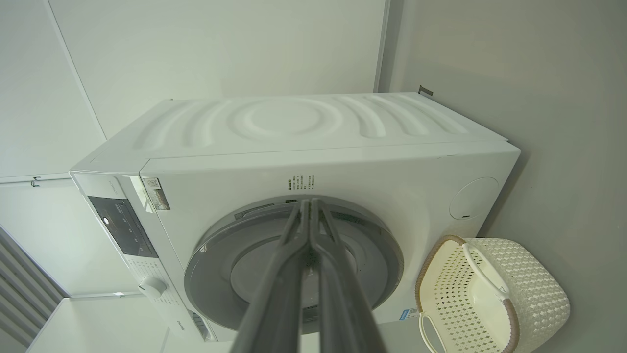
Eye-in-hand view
Pixel <246, 216> — depth?
About 0.351 metres.
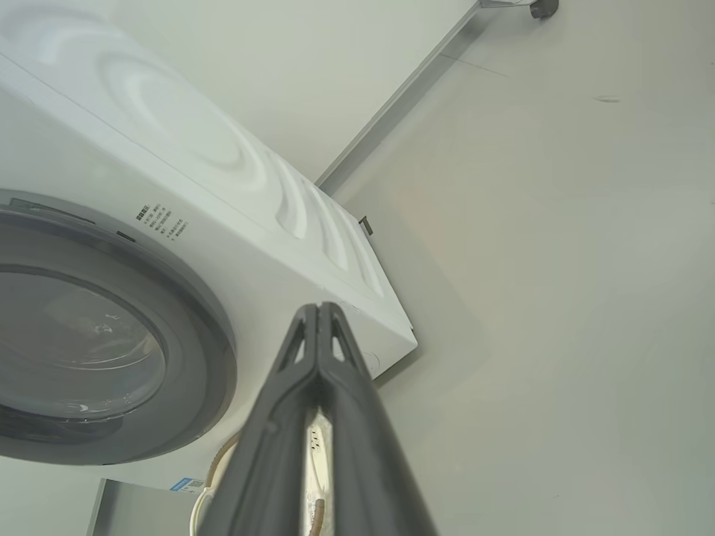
Pixel <211, 269> — depth?
About 0.434 metres.
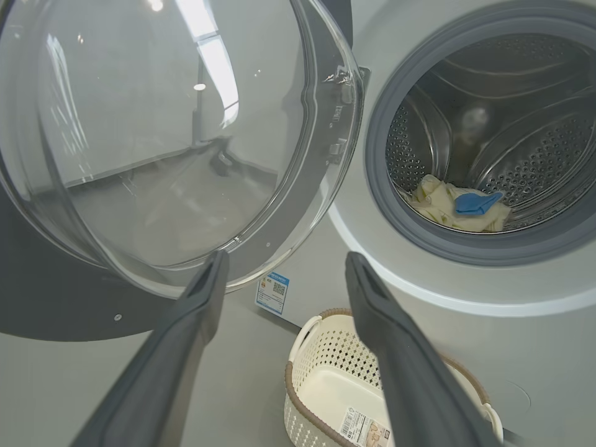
Pixel <383, 125> — depth?
About 0.448 metres.
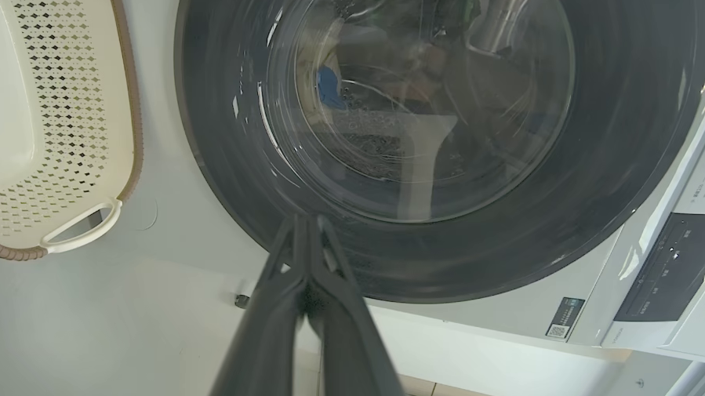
Pixel <152, 42> — depth?
About 0.394 metres.
